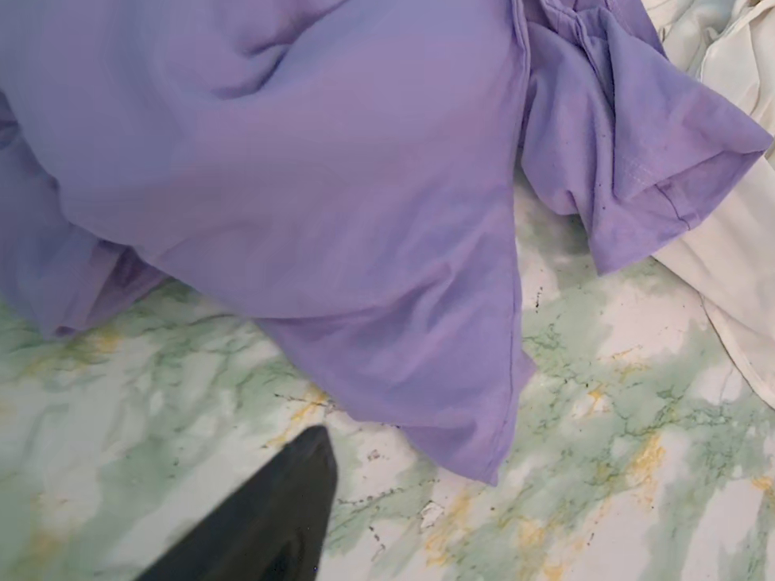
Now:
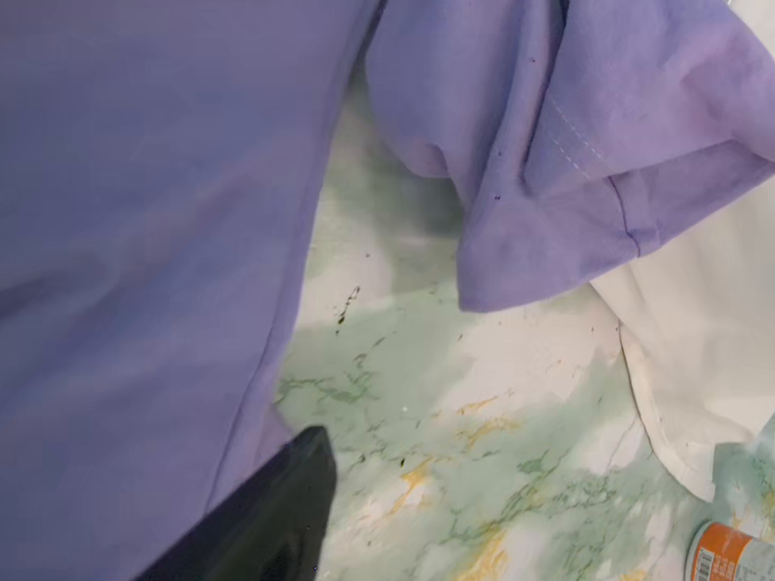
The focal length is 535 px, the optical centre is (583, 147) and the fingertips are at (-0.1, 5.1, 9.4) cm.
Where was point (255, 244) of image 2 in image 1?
[497, 258]
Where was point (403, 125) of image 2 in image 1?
[549, 188]
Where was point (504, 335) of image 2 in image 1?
[627, 311]
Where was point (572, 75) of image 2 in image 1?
[625, 137]
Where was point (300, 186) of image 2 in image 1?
[507, 231]
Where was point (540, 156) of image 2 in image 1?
[620, 181]
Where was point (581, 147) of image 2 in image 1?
[639, 170]
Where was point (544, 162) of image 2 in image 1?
[622, 184]
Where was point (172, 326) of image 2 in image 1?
[476, 295]
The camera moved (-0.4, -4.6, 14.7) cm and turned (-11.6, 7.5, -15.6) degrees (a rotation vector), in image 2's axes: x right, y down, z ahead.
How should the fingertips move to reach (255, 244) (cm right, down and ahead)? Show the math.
Same point in image 1: (497, 258)
Lens distortion: small
Corrected for the turn = (497, 258) rotated by (11.6, -7.5, 15.6) degrees = (413, 114)
Disparity in x = 413 - 255 = 158 px
Pixels from centre = 413 - 583 = -170 px
Depth = (focal length * move right - pixels from centre * move ahead) / disparity = (535 * (-0.4) - (-170) * 14.7) / 158 = (-214 - (-2499)) / 158 = 2285 / 158 = 14.5 cm
Right of the camera ~ -9.0 cm
Down from the camera ~ 2.5 cm
From the fingertips = (right, down, depth) - fingertips = (-9.0, 2.5, 14.5) - (-0.1, 5.1, 9.4) = (-8.9, -2.6, 5.1) cm
If I closed now, would that point be between the fingertips? no
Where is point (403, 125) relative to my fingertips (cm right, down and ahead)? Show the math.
Same point in image 1: (549, 188)
Lens distortion: small
Corrected for the turn = (549, 188) rotated by (11.6, -7.5, 15.6) degrees = (483, 60)
Disparity in x = 483 - 403 = 80 px
Pixels from centre = 483 - 583 = -100 px
Depth = (focal length * move right - pixels from centre * move ahead) / disparity = (535 * (-0.4) - (-100) * 14.7) / 80 = (-214 - (-1470)) / 80 = 1256 / 80 = 15.7 cm
Right of the camera = (x - centre x) * depth / focal length = (403 - 583) * 15.7 / 535 = -5.3 cm
Down from the camera = (y - centre y) * depth / focal length = (125 - 147) * 15.7 / 535 = -0.6 cm
From the fingertips = (right, down, depth) - fingertips = (-5.3, -0.6, 15.7) - (-0.1, 5.1, 9.4) = (-5.2, -5.7, 6.3) cm
If I closed now, would that point be between the fingertips? no
